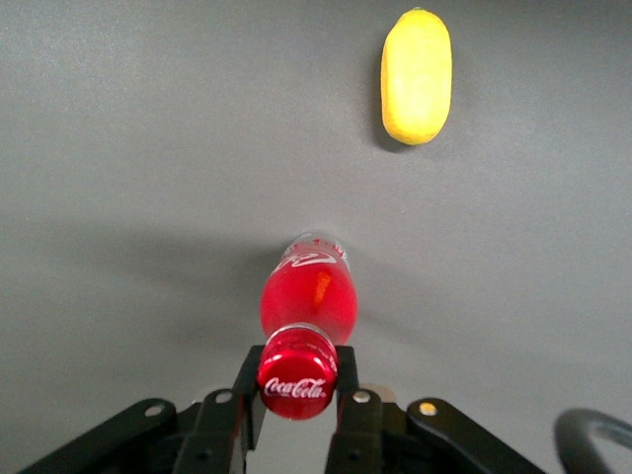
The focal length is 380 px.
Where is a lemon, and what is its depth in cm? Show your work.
Location: (416, 84)
Opposite edges: (382, 75), (451, 78)
Size in pixels = √((451 − 382)² + (78 − 75)²) = 69 px
Physical size ≈ 4.4 cm
Distance = focal length × physical size / size in pixels = 380 × 4.4 / 69 = 24.2 cm
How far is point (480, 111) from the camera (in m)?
0.287
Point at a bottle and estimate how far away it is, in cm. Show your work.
Location: (308, 298)
Opposite edges: (261, 323), (352, 328)
Size in pixels = √((352 − 261)² + (328 − 323)²) = 91 px
Physical size ≈ 4.3 cm
Distance = focal length × physical size / size in pixels = 380 × 4.3 / 91 = 18.0 cm
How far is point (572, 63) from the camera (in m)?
0.282
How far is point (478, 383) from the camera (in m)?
0.321
